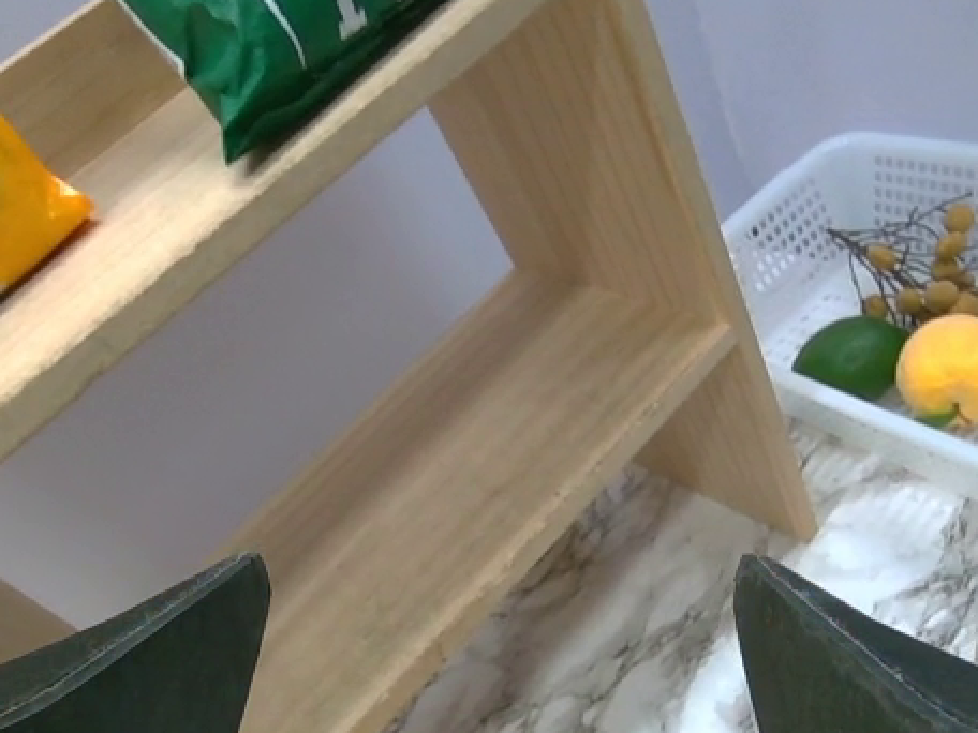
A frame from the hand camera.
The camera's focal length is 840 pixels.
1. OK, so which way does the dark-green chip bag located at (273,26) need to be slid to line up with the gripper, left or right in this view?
right
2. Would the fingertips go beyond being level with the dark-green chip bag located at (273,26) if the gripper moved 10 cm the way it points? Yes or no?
no
